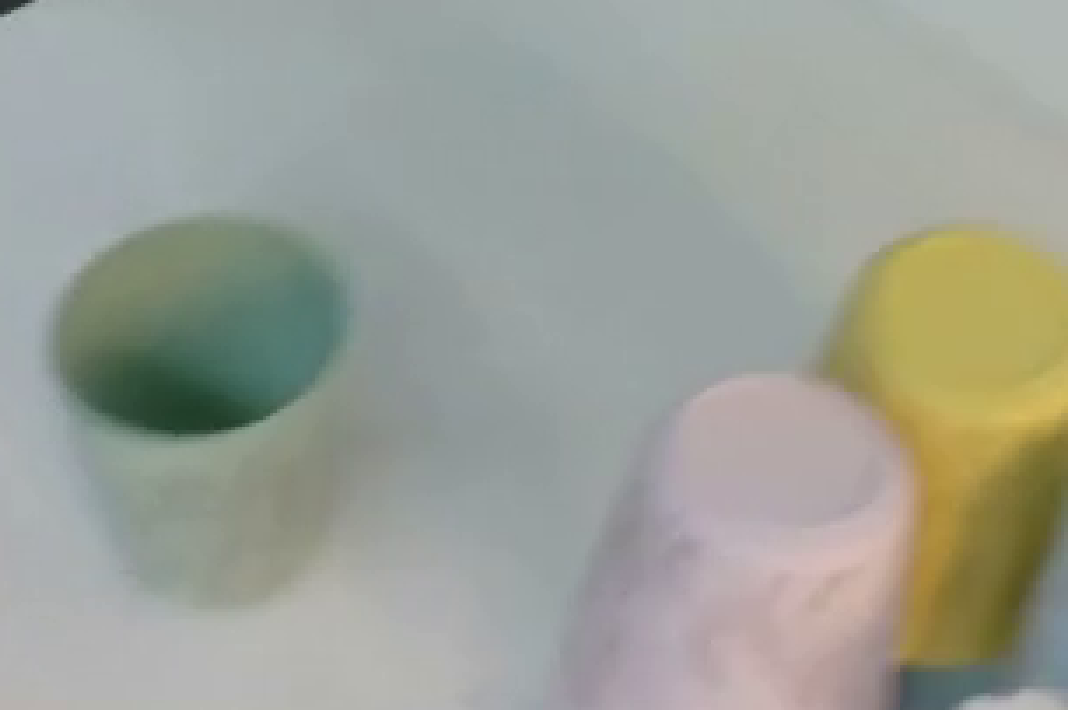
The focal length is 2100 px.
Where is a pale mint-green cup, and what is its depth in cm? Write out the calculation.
Location: (201, 330)
Endpoints: (201, 218), (201, 603)
Size in the image = 603 − 218 = 385 px
Physical size ≈ 10.8 cm
Distance from the camera = focal length × physical size / size in the image = 2100 × 10.8 / 385 = 58.9 cm
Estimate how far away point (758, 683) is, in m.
0.438
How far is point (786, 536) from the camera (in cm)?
43.3
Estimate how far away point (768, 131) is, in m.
0.763
